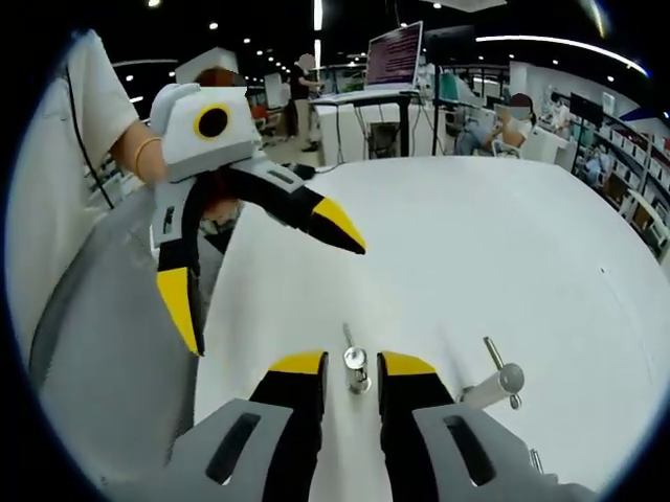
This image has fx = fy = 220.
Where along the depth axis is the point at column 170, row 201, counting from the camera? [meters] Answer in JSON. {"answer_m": 0.115}
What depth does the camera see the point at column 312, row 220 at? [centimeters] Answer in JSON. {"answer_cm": 15.1}
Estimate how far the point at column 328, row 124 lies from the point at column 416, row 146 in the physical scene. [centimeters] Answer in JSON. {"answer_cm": 83.4}
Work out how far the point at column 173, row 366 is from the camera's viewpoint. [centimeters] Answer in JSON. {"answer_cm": 17.5}
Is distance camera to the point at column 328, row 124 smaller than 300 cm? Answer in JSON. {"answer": true}
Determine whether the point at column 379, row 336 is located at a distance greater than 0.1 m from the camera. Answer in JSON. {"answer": true}
